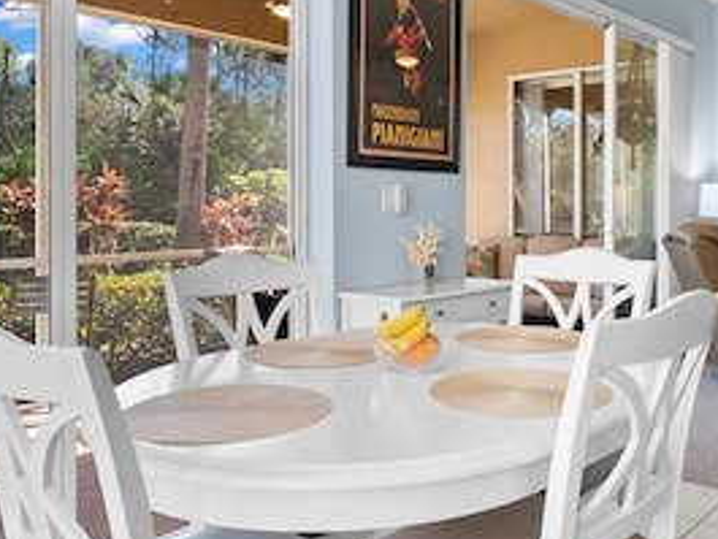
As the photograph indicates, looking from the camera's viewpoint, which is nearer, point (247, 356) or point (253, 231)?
point (247, 356)

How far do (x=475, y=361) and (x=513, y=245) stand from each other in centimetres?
500

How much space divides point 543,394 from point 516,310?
1101 mm

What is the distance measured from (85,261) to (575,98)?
5163mm

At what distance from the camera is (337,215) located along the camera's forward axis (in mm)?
3005

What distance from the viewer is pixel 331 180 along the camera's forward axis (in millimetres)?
2978

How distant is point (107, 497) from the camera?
3.39 ft

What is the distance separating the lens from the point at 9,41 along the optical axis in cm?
229

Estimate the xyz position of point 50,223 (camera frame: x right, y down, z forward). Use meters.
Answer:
(-0.85, -0.14, 2.34)

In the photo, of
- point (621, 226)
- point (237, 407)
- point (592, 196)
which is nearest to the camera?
point (237, 407)

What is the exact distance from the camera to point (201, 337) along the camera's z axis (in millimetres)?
3118

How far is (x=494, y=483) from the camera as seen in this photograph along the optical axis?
44.4 inches

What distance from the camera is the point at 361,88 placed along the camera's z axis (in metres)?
3.04

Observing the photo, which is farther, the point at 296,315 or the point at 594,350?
the point at 296,315

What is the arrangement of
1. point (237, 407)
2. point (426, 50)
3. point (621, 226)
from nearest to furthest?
point (237, 407) < point (426, 50) < point (621, 226)

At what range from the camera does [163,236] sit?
274cm

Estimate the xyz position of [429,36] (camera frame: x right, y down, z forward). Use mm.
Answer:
(317, -1026, 3304)

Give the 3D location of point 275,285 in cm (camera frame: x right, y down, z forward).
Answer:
(-23, 4, 229)

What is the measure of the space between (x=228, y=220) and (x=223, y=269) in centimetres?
74

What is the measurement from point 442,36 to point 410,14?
0.23 meters

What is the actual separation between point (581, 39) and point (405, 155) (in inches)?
156

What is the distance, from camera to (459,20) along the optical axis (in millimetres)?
3450

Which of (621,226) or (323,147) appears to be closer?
(323,147)
